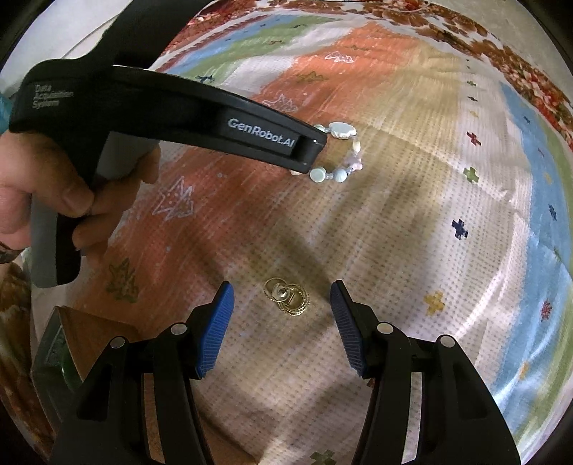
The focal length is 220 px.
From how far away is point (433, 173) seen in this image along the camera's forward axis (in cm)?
13.7

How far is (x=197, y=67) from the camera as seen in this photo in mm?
268

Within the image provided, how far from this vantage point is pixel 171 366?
0.182 ft

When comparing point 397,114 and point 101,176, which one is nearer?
point 101,176

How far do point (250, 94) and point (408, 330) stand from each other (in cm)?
26.0

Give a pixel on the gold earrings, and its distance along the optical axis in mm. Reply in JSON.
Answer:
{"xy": [286, 298], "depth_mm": 122}

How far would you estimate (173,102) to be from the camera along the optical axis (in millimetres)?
48

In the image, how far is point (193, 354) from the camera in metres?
0.07

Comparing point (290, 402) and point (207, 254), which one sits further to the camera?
point (207, 254)

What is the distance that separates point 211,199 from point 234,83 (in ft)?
0.58

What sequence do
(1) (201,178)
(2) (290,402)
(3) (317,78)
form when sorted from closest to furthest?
(2) (290,402) → (1) (201,178) → (3) (317,78)

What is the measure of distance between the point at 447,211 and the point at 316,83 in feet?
0.62

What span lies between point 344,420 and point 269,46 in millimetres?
459

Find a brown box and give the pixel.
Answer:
[93, 332]

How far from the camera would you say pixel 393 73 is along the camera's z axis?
19.9cm

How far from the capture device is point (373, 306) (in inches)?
4.49

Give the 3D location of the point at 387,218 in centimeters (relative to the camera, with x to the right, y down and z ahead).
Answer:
(6.6, -1.1, 13.2)

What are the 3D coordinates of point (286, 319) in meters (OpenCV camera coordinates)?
(0.001, 0.048, 0.118)

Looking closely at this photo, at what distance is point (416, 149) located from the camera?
0.15 meters
